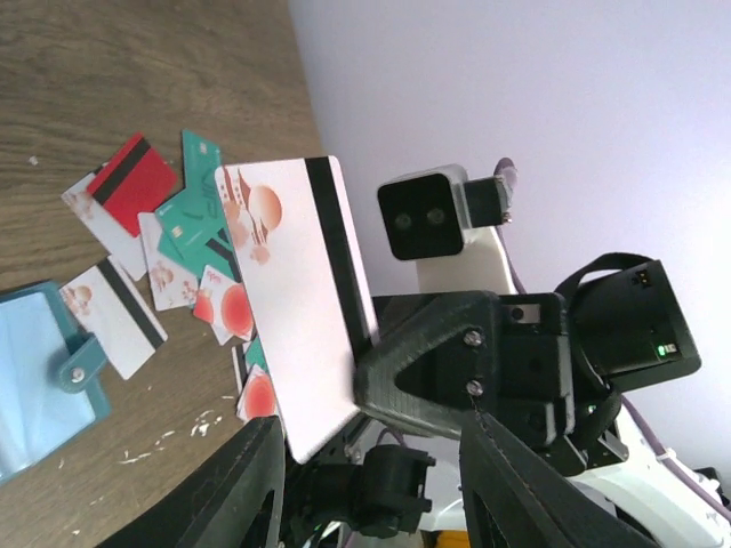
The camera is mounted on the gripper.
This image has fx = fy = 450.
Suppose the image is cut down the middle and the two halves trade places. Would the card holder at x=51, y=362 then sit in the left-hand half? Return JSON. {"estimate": "no"}
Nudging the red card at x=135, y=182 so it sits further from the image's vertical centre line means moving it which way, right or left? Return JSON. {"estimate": "left"}
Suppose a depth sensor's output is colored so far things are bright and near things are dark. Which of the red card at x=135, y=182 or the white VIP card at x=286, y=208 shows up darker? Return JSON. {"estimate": "the white VIP card"}
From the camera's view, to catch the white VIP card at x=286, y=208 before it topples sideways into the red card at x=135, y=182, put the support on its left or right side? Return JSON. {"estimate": "left"}
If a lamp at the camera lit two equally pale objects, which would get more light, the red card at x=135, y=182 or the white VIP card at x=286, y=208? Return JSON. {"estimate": "the white VIP card"}
